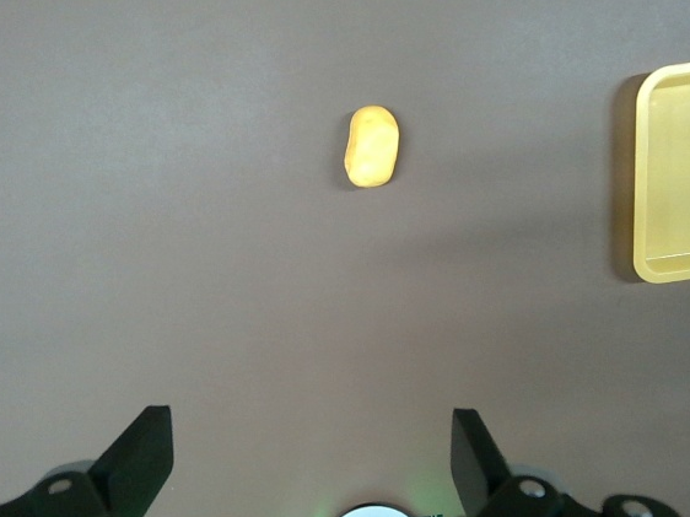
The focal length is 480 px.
Question: What is the distance between the spot at (199, 287) and the spot at (486, 454), measured point to point, in cm? Use a full sentence.
Answer: The estimated distance from the spot at (486, 454) to the spot at (199, 287) is 55.0 cm.

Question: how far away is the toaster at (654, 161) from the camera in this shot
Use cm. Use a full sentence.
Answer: I don't see any toaster in this image.

